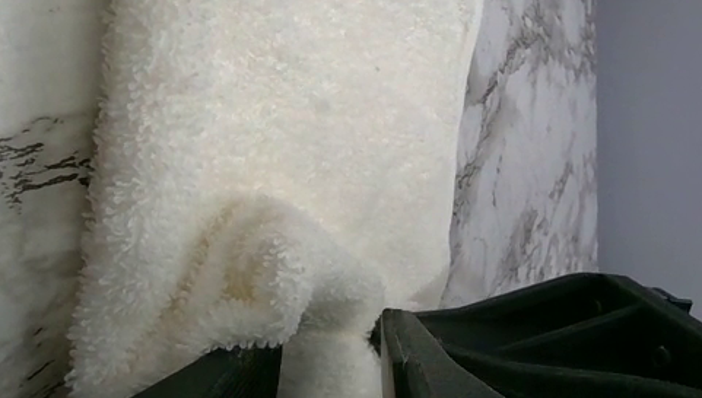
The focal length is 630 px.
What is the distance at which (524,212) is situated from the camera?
16.08 inches

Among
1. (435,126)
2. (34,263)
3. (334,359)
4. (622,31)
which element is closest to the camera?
(34,263)

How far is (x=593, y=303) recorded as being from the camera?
0.652ft

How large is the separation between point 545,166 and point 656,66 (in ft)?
1.001

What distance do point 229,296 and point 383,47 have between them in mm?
98

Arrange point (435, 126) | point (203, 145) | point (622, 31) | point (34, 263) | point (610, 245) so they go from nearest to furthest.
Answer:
point (34, 263) → point (203, 145) → point (435, 126) → point (622, 31) → point (610, 245)

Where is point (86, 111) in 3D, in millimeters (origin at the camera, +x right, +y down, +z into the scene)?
(-47, -16, 115)

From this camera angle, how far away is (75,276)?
0.112m

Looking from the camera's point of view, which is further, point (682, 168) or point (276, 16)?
point (682, 168)

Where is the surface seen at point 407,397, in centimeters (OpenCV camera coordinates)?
(0.8, 2.9, 9.2)

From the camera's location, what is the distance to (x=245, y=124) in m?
0.137

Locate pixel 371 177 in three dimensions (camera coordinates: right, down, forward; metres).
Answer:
(0.006, -0.006, 0.183)

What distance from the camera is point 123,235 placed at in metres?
0.111

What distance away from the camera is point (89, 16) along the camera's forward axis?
0.116 m

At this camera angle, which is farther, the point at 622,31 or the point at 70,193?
the point at 622,31

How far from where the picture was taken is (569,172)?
1.799 ft

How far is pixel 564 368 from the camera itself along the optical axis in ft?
0.521

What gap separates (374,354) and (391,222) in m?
0.042

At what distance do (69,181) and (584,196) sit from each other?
589 millimetres

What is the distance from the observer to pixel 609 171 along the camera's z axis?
28.41 inches

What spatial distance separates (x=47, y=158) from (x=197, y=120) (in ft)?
0.093

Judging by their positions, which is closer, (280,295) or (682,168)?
(280,295)

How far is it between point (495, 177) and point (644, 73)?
16.70 inches
